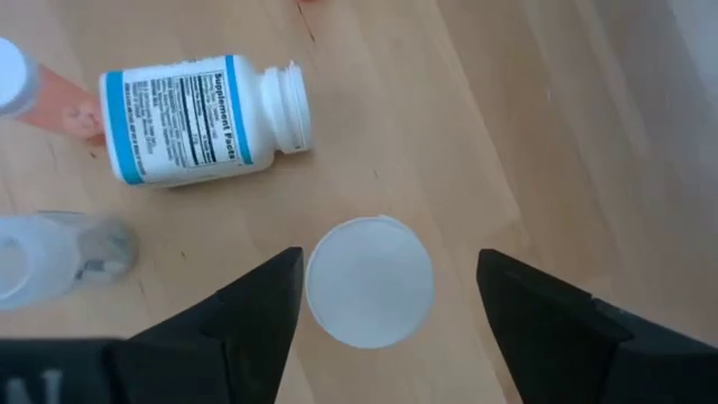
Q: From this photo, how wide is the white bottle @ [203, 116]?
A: About 1.9 inches.
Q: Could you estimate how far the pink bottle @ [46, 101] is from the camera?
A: About 5.2 inches.
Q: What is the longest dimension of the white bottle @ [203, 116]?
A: About 3.2 inches.
